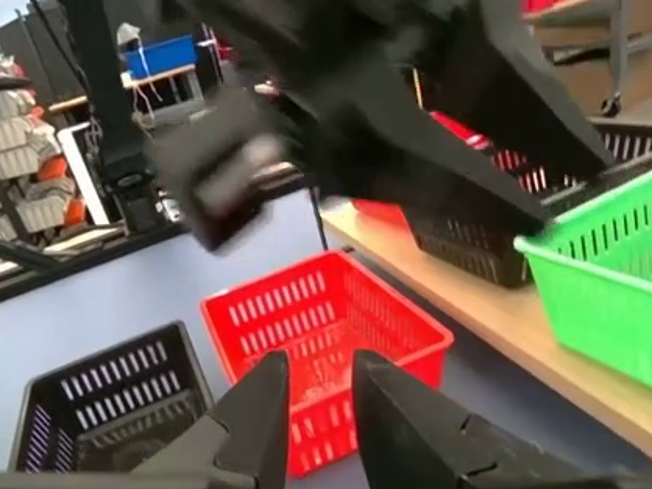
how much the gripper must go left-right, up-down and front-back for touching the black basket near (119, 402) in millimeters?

left: 113, down: 141, forward: 197

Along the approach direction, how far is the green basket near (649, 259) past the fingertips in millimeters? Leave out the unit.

140

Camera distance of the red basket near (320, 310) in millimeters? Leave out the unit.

376

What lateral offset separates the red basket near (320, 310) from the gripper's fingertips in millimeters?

right: 27

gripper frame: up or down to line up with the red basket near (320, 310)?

down

